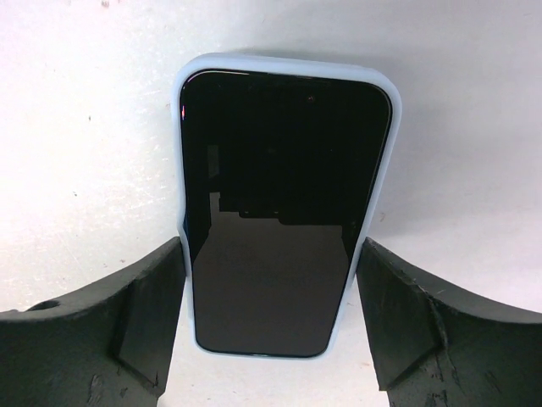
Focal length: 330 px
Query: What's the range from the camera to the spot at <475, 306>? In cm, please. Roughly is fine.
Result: 7
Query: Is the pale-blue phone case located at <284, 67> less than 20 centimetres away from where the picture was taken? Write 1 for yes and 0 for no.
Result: 1
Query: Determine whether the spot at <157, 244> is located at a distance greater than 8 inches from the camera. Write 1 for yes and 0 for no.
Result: 0
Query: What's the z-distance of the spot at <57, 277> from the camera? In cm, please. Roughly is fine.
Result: 17
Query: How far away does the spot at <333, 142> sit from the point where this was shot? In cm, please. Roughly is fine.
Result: 11
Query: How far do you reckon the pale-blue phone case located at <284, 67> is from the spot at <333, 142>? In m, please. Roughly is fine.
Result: 0.03
